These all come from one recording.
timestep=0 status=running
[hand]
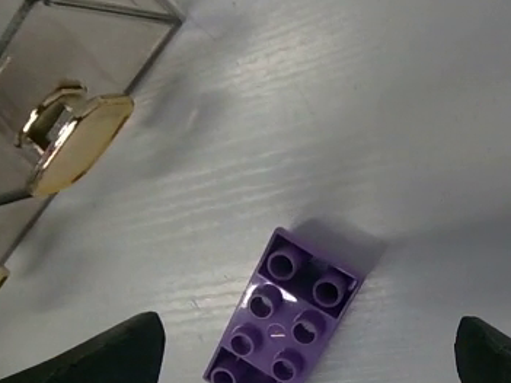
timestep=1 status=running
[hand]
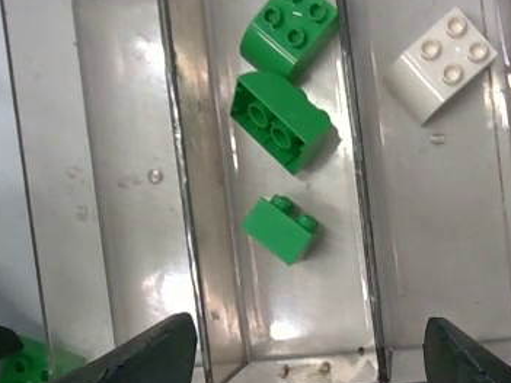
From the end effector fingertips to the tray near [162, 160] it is 20.5 cm.
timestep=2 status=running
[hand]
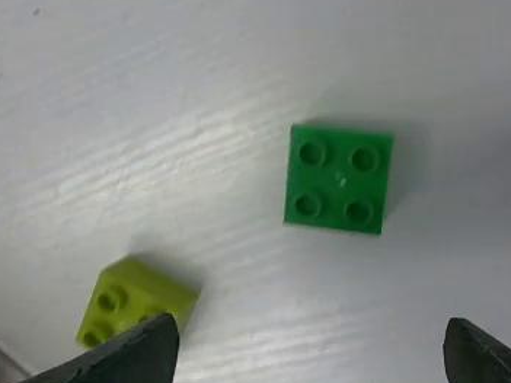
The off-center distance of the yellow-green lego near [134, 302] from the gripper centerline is 6.3 cm to the left.
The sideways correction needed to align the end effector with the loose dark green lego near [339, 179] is 0.8 cm to the right.
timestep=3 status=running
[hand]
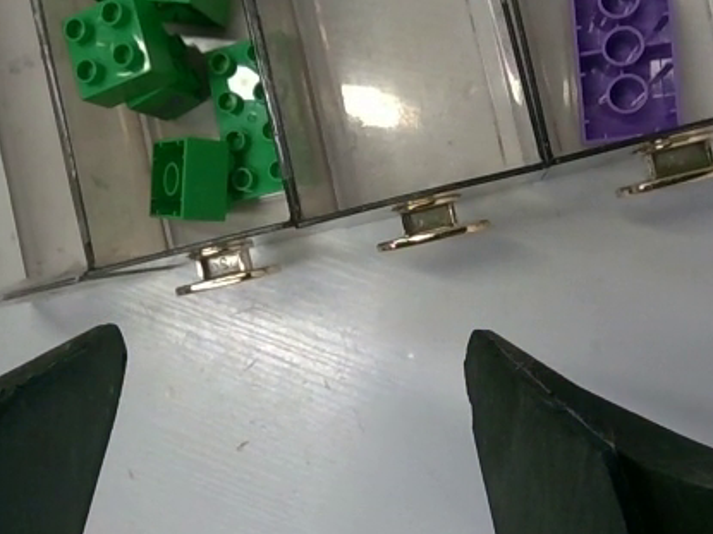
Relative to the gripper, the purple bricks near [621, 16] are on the right.
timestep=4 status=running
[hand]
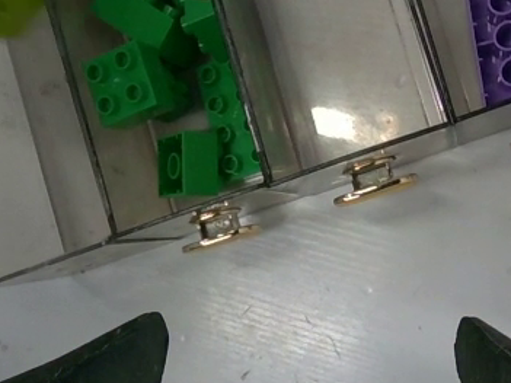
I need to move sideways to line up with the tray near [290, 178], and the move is 1.1 cm to the left.
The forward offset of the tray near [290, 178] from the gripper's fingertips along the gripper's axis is 9.5 cm.
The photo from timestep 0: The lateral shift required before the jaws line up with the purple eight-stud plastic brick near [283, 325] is 0.9 cm to the left.
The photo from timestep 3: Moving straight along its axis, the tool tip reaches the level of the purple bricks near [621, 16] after 12.6 cm.
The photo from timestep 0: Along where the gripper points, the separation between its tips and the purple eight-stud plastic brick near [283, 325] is 2.2 cm.
